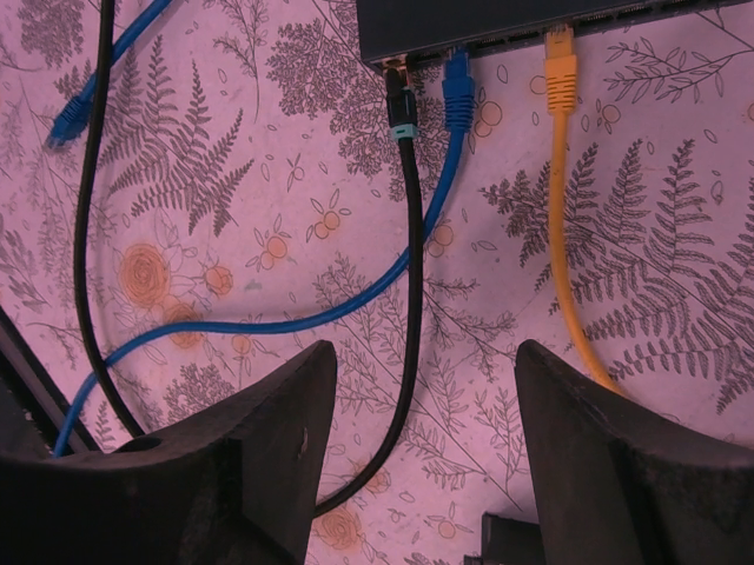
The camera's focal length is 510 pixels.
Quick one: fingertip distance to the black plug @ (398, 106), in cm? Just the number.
12.6
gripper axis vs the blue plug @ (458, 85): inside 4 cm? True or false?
true
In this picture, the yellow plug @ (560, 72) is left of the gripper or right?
right
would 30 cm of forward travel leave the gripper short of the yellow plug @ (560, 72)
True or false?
false
